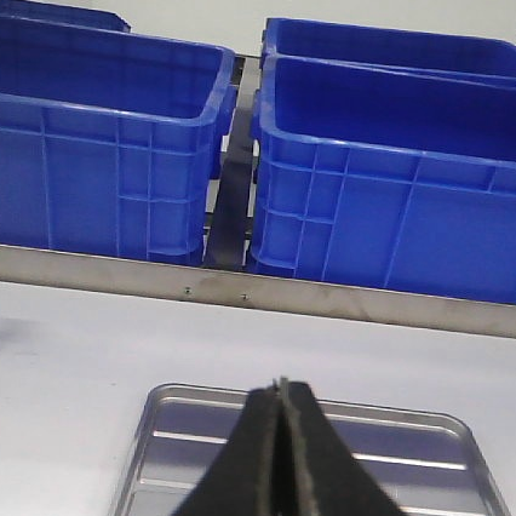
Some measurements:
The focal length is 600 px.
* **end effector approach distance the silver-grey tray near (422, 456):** 10 inches
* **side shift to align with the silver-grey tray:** right: 4 inches
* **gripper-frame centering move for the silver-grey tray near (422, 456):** right: 4 inches and down: 8 inches
